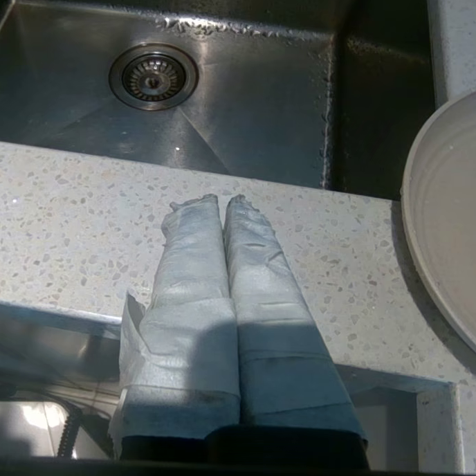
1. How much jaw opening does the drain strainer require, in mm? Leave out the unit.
117
